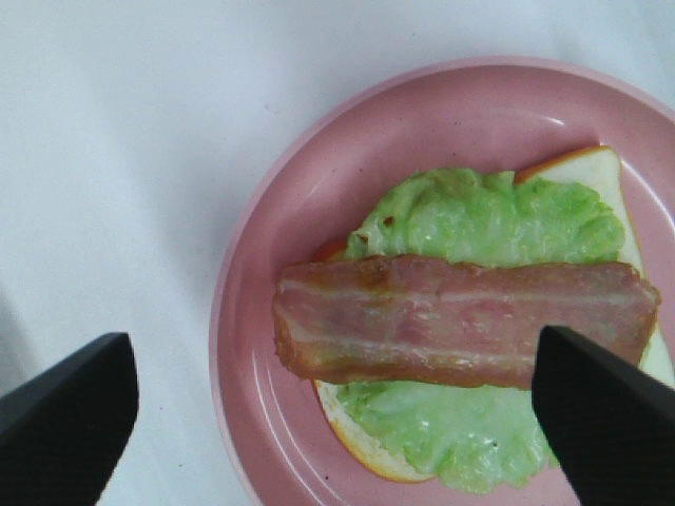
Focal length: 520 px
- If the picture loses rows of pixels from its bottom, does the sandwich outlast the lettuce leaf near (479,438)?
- yes
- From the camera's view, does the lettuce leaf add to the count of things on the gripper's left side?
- no
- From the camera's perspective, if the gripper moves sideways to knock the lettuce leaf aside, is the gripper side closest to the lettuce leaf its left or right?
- right
